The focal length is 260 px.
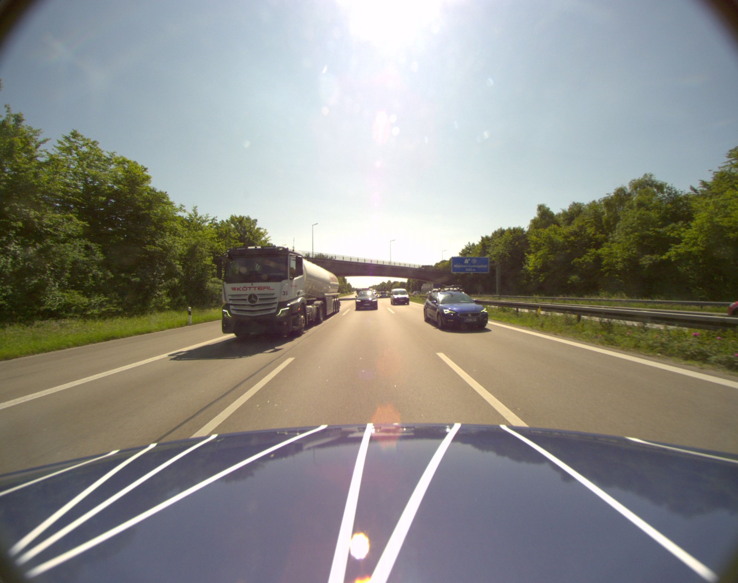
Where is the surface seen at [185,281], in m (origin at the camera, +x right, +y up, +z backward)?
(-14.32, 0.99, -20.09)

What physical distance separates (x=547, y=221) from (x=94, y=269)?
6527 cm

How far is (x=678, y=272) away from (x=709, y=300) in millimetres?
3812

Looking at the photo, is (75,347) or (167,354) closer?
(167,354)

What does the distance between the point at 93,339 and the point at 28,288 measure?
12.5 feet

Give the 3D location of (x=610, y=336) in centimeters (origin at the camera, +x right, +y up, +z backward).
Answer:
(728, -129, -786)

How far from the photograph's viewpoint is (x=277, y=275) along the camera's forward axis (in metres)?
10.3

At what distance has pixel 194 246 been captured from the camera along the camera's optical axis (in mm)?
21792

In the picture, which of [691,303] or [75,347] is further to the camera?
[691,303]

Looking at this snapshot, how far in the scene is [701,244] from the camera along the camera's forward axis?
2284 centimetres

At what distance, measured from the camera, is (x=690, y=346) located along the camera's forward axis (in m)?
5.87

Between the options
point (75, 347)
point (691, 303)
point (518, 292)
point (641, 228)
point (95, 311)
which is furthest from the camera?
point (518, 292)

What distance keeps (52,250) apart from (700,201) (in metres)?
52.1

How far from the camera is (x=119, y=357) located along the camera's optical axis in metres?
7.54

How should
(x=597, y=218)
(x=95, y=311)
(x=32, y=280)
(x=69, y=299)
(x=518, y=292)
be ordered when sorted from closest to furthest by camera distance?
(x=32, y=280), (x=69, y=299), (x=95, y=311), (x=597, y=218), (x=518, y=292)

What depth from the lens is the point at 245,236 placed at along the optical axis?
32.1 meters

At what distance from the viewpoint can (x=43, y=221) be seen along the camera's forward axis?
11655 mm

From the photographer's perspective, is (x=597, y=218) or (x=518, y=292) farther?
(x=518, y=292)

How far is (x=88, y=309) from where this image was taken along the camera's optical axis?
42.7 ft

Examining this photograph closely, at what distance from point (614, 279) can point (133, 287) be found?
4787 cm

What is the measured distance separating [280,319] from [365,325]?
4.99m

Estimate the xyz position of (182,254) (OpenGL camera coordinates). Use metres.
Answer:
(-14.95, 3.13, -20.60)

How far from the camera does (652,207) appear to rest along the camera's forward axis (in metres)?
31.3
